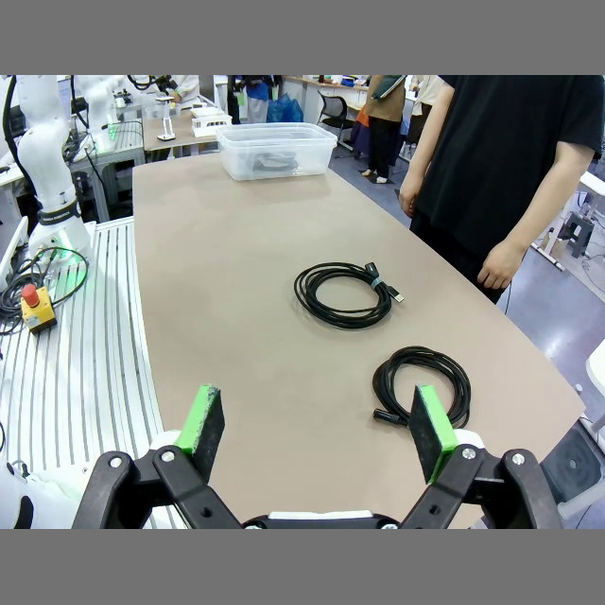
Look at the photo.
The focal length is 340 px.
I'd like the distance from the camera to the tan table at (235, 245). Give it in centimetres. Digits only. 65.1
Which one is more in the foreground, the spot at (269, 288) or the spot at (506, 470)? spot at (506, 470)
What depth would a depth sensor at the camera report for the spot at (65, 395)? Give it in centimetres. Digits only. 52.2
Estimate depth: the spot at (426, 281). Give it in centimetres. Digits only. 62.5
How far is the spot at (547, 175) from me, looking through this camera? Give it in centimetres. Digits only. 58.7
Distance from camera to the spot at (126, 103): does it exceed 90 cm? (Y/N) Y
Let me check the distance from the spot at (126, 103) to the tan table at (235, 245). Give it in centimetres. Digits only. 250.8
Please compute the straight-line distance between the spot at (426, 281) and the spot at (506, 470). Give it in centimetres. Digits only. 58.2
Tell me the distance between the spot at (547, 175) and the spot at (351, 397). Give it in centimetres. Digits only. 66.0
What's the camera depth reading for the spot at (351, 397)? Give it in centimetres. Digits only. 42.5
